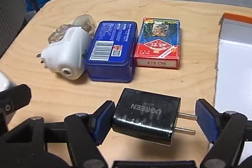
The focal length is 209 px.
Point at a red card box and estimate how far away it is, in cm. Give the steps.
Pixel: (158, 43)
Opposite edges: (137, 41), (180, 44)
Size in the image = √((180 − 137)² + (44 − 41)²) = 43 px
Actual size ≈ 5.7 cm
Distance from the camera = focal length × actual size ÷ size in the image = 209 × 5.7 ÷ 43 = 27.7 cm
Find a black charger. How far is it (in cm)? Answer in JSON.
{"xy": [144, 115], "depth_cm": 12.6}
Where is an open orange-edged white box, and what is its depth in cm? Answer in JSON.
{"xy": [236, 82], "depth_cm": 24.9}
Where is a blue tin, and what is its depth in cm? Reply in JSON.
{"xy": [111, 51], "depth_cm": 25.1}
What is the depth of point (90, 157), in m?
0.060
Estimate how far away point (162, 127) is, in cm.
11.9
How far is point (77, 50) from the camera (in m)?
0.238
